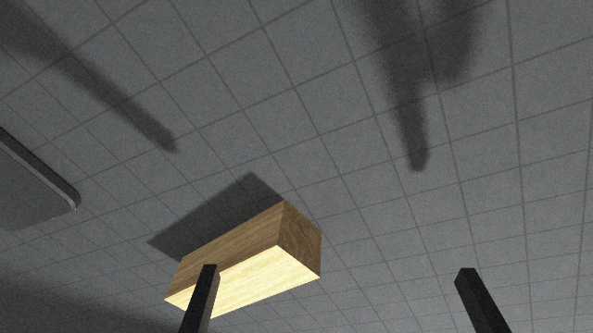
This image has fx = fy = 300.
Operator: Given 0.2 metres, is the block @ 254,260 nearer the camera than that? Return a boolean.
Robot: true
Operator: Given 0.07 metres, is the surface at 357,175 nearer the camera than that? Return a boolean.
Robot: false
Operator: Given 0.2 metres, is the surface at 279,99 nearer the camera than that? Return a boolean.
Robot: true
